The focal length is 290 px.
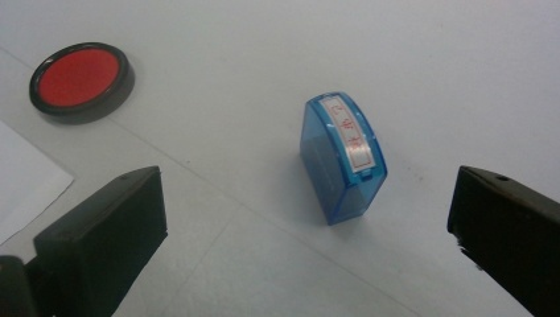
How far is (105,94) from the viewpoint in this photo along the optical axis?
0.633 feet

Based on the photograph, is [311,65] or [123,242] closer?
[123,242]

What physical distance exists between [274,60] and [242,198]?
114mm

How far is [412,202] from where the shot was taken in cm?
16.3

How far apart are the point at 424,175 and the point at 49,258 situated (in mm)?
176

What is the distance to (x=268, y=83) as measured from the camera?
0.684 ft

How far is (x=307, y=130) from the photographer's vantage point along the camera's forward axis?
0.485ft

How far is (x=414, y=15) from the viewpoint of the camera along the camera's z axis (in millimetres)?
240

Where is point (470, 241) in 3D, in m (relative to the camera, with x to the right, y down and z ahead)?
(0.056, 0.024, 0.083)

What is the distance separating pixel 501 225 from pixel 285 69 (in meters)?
0.17

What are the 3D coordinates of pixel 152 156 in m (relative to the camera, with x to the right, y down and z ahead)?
(-0.081, -0.002, 0.183)

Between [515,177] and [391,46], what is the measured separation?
0.408 feet

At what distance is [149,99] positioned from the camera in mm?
206

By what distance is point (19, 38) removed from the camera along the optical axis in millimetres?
242

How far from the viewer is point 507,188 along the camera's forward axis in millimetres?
73

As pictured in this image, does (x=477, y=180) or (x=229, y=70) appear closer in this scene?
(x=477, y=180)

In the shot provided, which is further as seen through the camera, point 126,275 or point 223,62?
point 223,62
